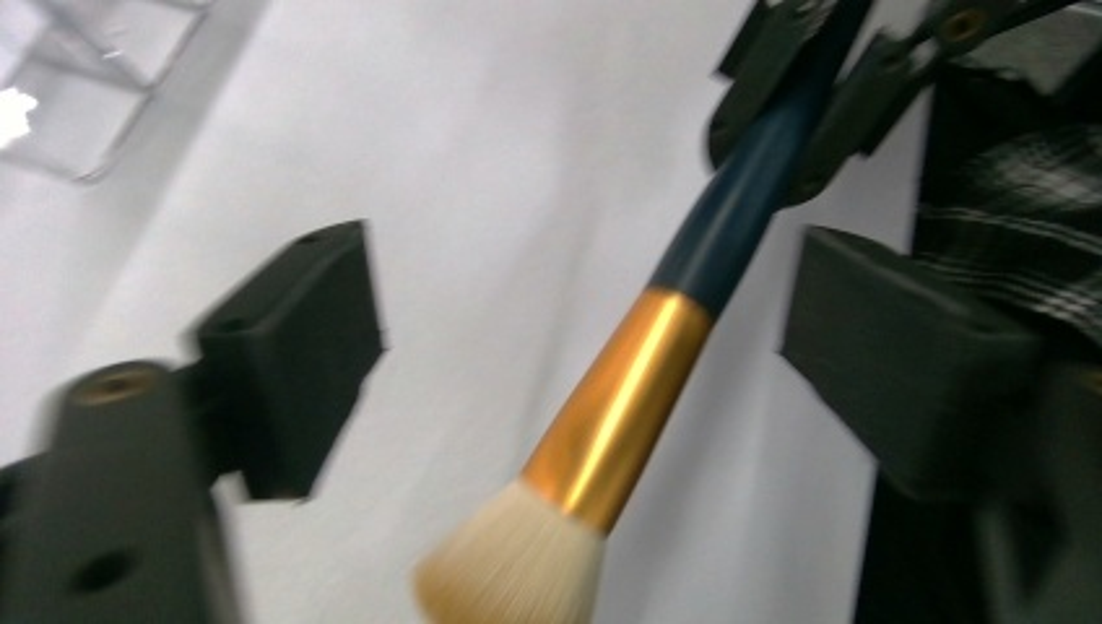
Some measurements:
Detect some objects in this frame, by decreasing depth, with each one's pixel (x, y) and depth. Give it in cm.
1. black plaid cloth: [1020, 222]; 23.2 cm
2. clear plastic container: [76, 76]; 21.9 cm

